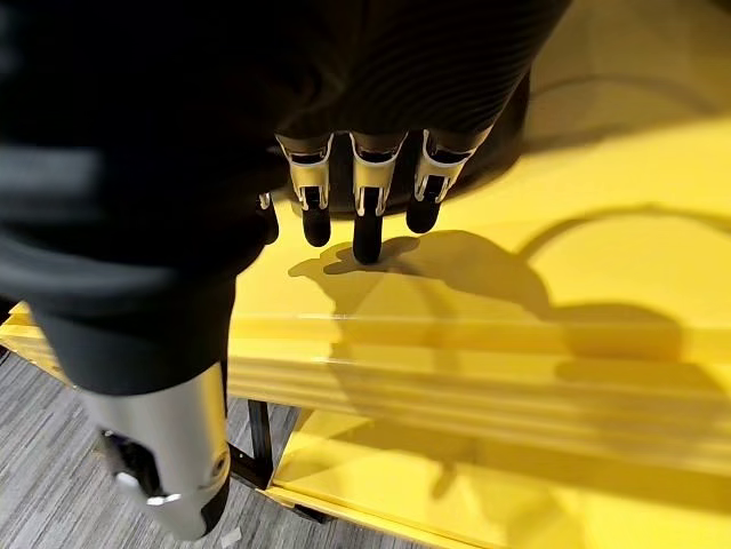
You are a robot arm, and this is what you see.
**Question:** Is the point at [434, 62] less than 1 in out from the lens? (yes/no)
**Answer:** No.

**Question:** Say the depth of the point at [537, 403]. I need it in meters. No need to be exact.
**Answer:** About 0.11 m.

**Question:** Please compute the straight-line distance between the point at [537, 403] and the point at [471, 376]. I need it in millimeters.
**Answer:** About 20 mm.

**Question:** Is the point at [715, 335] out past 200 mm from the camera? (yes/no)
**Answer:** No.

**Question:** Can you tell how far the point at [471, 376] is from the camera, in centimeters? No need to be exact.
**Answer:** About 11 cm.

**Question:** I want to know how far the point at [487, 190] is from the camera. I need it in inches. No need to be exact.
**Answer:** About 8 in.

